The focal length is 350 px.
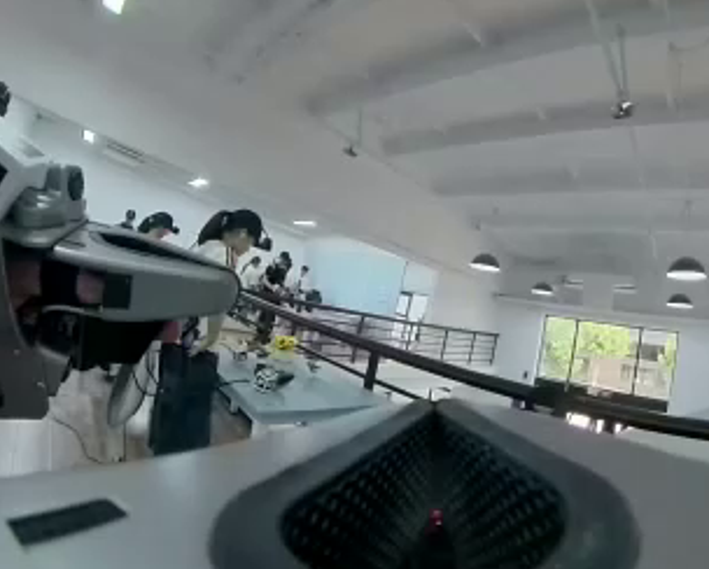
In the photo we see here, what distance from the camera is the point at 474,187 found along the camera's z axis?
5471 mm

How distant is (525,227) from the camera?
18.794 ft

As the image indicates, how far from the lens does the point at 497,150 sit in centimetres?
434.5

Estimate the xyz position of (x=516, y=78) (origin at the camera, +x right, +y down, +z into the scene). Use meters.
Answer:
(1.571, -2.073, 2.882)

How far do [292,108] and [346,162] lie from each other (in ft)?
3.892

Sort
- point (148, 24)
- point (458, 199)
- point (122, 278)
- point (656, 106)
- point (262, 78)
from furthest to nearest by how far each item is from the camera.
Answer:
point (458, 199)
point (262, 78)
point (148, 24)
point (656, 106)
point (122, 278)

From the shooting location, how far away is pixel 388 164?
545.8 cm

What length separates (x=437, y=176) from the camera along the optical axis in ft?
19.046

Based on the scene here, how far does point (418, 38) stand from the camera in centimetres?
271.3

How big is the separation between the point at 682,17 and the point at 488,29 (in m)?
1.569

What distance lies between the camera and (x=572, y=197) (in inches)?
185.75

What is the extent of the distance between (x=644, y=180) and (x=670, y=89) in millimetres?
1823

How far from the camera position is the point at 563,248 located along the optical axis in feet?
19.254

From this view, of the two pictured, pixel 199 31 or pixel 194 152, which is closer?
pixel 199 31

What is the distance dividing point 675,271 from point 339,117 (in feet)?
16.208

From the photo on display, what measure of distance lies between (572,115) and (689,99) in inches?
51.16

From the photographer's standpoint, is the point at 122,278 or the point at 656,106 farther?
the point at 656,106

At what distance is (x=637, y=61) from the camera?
199.4cm

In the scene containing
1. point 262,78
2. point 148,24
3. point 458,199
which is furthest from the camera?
point 458,199

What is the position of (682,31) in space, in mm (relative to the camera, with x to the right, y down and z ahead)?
(2184, -1700, 1335)

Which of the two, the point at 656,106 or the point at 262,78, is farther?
the point at 262,78

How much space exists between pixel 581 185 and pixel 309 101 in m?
4.126

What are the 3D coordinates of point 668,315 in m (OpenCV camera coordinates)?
(5.416, 0.802, 4.721)
